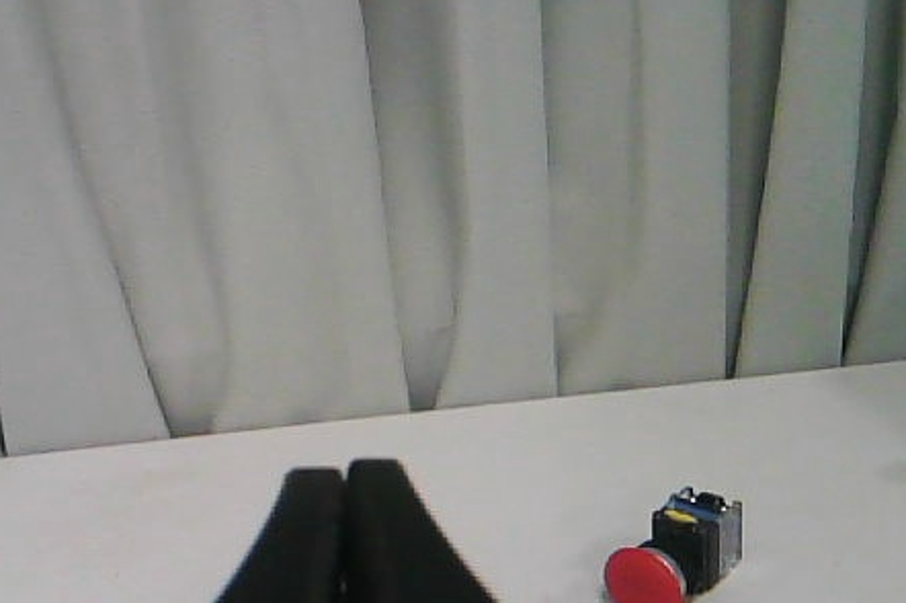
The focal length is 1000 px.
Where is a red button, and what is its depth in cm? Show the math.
Pixel: (644, 581)
Endpoints: (607, 588), (683, 588)
Apparent span = 683 − 607 = 76 px
Physical span ≈ 3.6 cm
Distance = focal length × physical span ÷ apparent span = 1000 × 3.6 ÷ 76 = 47.4 cm
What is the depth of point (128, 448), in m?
0.700
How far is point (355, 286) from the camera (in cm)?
65.1
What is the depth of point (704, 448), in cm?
63.9
